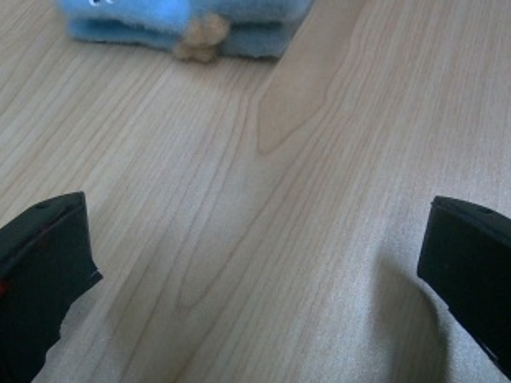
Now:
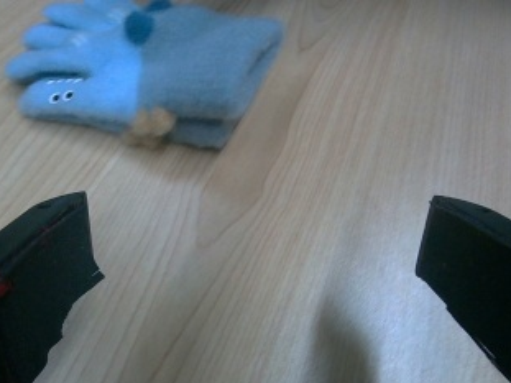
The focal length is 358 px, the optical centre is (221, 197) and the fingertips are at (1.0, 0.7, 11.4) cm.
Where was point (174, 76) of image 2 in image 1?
out of view
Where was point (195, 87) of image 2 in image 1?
out of view
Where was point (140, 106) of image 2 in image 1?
[192, 12]
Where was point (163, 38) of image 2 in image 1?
out of view
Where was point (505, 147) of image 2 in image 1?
out of view
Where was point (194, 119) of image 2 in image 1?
[250, 23]
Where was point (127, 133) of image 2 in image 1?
[179, 45]
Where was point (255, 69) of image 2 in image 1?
out of view
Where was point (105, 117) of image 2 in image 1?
[156, 26]
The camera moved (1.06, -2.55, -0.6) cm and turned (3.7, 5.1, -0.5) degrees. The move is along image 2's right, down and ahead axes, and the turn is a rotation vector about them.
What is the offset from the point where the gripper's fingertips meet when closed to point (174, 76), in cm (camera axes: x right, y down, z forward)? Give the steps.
Same point in image 1: out of view, so can't triangulate
Depth ≈ 14.1 cm
Right of the camera = (x - centre x) × depth / focal length = (174 - 221) × 14.1 / 358 = -1.9 cm
Down from the camera = (y - centre y) × depth / focal length = (76 - 197) × 14.1 / 358 = -4.8 cm
Offset = (right, down, depth) - fingertips = (-1.9, -4.8, 14.1) - (1.0, 0.7, 11.4) = (-2.9, -5.5, 2.7) cm
If I closed now, would that point be between the fingertips? no
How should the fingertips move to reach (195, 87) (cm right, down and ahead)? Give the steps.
Same point in image 1: out of view, so can't triangulate
Depth ≈ 13.5 cm
Right of the camera = (x - centre x) × depth / focal length = (195 - 221) × 13.5 / 358 = -1.0 cm
Down from the camera = (y - centre y) × depth / focal length = (87 - 197) × 13.5 / 358 = -4.1 cm
Offset = (right, down, depth) - fingertips = (-1.0, -4.1, 13.5) - (1.0, 0.7, 11.4) = (-2.0, -4.8, 2.1) cm
If I closed now, would that point be between the fingertips? no
